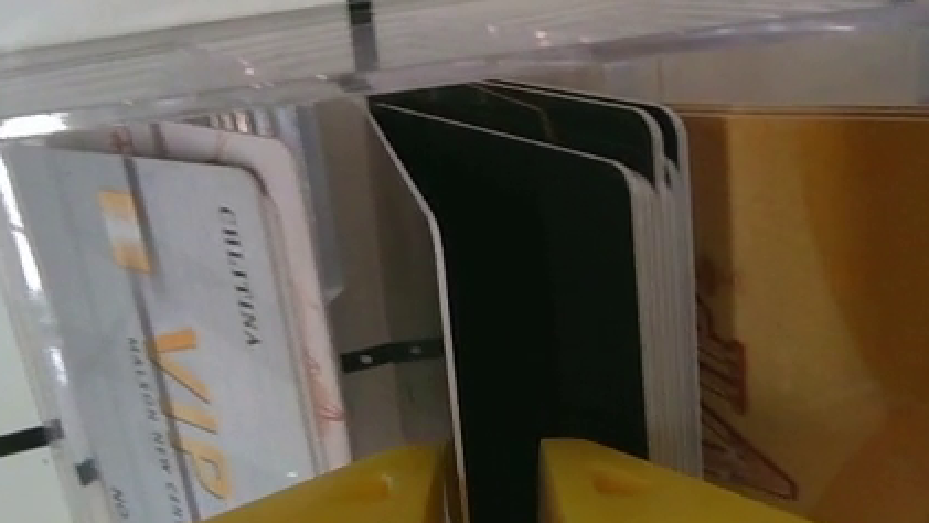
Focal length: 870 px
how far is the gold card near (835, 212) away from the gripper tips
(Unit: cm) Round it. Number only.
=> 5
